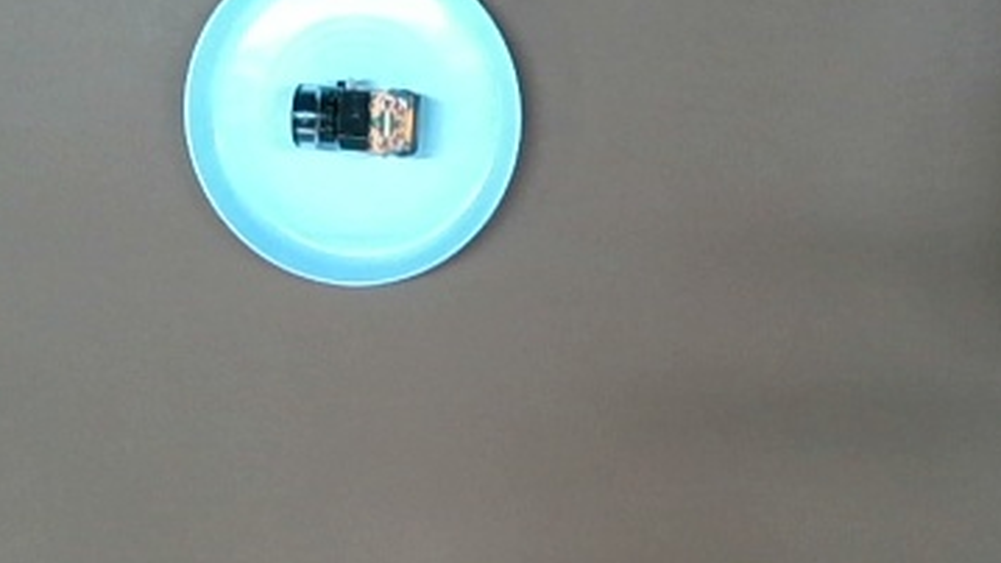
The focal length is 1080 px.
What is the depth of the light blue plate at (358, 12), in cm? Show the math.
Real size: about 18.3 cm
Edge pixels: (185, 114), (520, 114)
Size in pixels = 520 - 185 = 335 px
Distance from the camera = focal length * real size / size in pixels = 1080 * 18.3 / 335 = 59.0 cm
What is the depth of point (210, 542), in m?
0.660
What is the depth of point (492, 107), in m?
0.590
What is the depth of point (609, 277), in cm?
61.5
